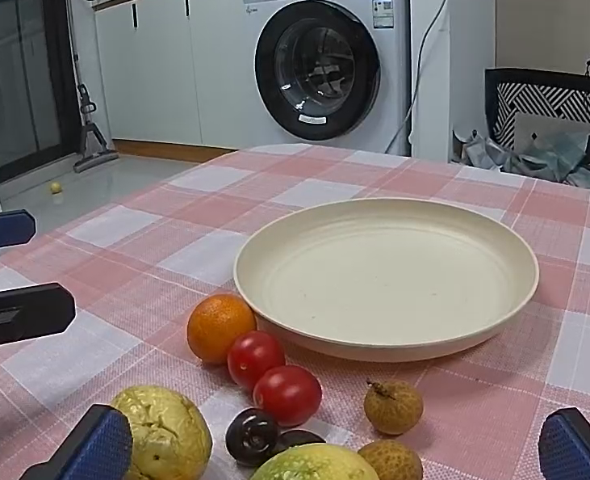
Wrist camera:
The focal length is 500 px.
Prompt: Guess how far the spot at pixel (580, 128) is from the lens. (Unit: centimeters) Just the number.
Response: 166.6

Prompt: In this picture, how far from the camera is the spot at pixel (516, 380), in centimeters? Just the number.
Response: 23.2

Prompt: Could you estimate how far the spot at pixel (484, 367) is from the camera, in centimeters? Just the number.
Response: 24.4

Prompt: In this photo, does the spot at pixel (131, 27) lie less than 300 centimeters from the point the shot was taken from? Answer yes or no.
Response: yes

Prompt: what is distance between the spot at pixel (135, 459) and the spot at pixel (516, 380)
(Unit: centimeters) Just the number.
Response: 18.9

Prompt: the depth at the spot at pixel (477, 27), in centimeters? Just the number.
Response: 168.3

